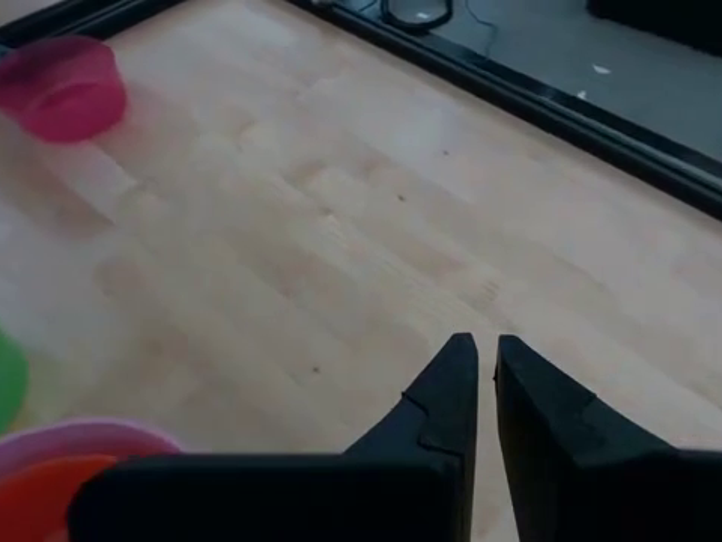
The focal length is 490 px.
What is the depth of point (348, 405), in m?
0.348
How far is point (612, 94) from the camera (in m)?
1.606
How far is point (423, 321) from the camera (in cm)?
38.5
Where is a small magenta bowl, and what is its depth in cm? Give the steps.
Location: (56, 86)
Edges: (0, 109), (120, 72)
Apparent size = sqrt((120 - 0)^2 + (109 - 72)^2) = 126 px
Actual size: about 13.1 cm
Distance from the camera = focal length * actual size / apparent size = 490 * 13.1 / 126 = 50.9 cm
